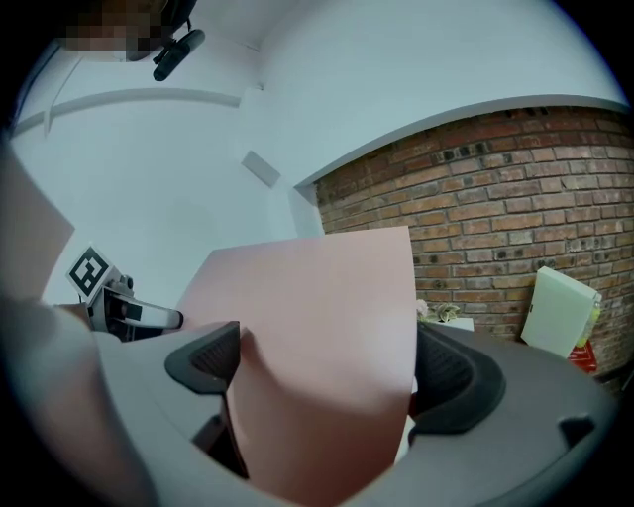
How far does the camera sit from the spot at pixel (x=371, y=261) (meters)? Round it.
Roughly 0.11 m.
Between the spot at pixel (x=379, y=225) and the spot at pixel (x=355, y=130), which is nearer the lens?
The spot at pixel (x=355, y=130).
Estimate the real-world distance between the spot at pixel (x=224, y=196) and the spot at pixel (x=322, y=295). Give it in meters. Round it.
Roughly 0.84 m.
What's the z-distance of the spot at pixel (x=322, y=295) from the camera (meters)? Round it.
Roughly 0.10 m.
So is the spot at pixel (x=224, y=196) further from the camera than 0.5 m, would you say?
Yes.
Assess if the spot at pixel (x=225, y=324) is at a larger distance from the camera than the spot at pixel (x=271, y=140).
No.
